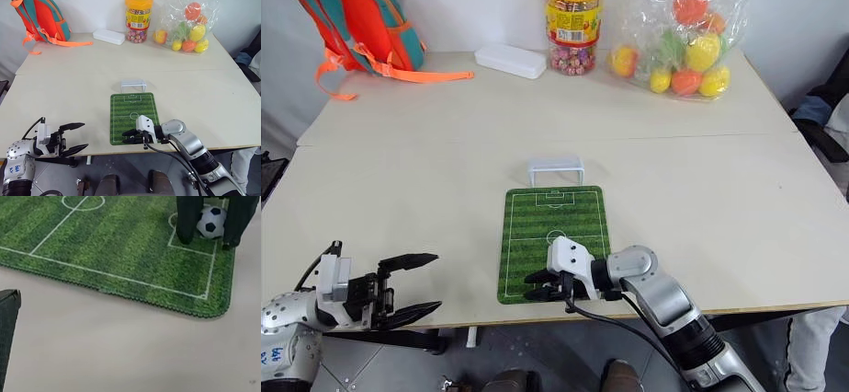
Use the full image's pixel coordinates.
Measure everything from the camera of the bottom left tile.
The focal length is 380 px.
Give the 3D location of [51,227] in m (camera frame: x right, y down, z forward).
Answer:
(-0.054, -0.045, 0.252)

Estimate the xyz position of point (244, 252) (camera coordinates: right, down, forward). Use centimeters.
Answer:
(7.6, -2.9, 25.5)

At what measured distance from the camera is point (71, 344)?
171 millimetres

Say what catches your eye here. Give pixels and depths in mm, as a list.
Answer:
- ball (212, 223): 255 mm

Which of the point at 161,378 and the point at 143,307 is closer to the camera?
the point at 161,378

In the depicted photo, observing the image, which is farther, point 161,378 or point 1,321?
point 161,378

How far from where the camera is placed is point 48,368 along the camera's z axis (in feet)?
0.522

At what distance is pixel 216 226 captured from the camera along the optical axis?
256mm

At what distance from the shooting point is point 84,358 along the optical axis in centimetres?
16.6

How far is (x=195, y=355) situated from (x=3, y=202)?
0.185 meters

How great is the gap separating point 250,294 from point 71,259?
105mm

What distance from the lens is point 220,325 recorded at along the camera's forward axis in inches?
7.56

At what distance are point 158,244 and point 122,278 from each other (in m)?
0.048

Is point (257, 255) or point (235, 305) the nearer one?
point (235, 305)

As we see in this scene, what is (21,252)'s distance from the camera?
0.225 m

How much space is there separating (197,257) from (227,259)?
0.063 ft

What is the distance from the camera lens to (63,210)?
0.274m

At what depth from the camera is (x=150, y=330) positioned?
184mm
